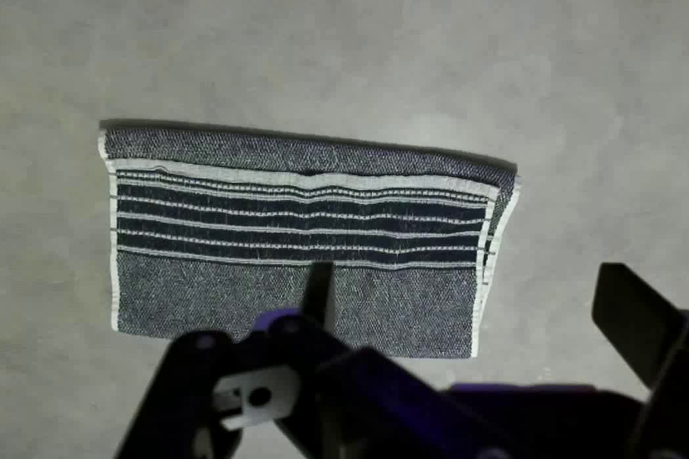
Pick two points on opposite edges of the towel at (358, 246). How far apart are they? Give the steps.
True size ≈ 42.8 cm
Edges: (111, 227), (496, 257)
Size in the image = √((496 - 111)² + (257 - 227)²) = 386 px
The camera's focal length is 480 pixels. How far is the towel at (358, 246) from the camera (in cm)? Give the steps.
Depth = focal length · true size / size in the image = 480 · 42.8 / 386 = 53.2 cm
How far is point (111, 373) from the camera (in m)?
0.614
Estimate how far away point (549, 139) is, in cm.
49.5
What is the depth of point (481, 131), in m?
0.489
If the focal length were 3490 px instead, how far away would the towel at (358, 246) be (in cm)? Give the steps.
Depth = focal length · true size / size in the image = 3490 · 42.8 / 386 = 387.0 cm
